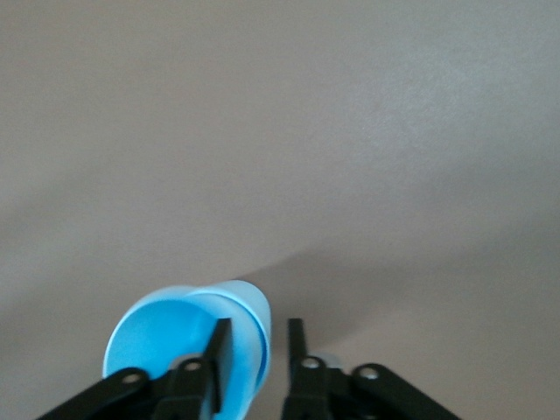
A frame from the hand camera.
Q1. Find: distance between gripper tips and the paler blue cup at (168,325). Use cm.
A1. 4.8 centimeters.

